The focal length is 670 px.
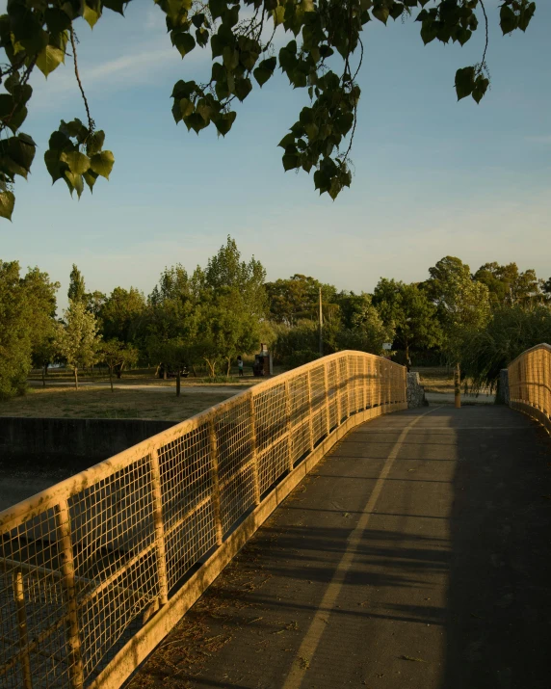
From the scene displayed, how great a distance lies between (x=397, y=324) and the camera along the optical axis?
219ft

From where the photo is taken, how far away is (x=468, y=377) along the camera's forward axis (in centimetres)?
3381

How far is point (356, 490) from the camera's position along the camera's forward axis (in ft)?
27.6

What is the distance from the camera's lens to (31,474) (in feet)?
103

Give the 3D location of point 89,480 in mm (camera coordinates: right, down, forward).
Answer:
(-1136, 828, 4098)

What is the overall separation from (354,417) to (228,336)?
3755 centimetres

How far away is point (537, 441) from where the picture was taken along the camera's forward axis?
1135cm

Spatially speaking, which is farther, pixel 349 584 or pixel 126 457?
pixel 349 584

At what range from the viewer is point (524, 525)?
6840 millimetres

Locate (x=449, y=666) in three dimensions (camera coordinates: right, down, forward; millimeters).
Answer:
(1135, 2099, 4387)

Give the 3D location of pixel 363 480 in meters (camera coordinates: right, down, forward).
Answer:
(1.17, 1.80, 8.89)

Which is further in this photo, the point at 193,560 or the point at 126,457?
the point at 193,560

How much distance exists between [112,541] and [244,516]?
2.74 m

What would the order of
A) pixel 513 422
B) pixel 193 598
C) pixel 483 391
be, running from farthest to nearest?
1. pixel 483 391
2. pixel 513 422
3. pixel 193 598

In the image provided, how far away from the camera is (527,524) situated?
22.5 ft

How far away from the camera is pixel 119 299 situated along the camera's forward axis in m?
70.4

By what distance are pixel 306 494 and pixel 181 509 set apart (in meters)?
2.91

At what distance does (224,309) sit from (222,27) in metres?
50.1

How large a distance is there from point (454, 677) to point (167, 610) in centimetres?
206

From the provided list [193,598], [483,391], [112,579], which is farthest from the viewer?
[483,391]

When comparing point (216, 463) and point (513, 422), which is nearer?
point (216, 463)

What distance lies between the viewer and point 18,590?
3.49m

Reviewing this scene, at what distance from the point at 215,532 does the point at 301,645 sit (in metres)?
1.76
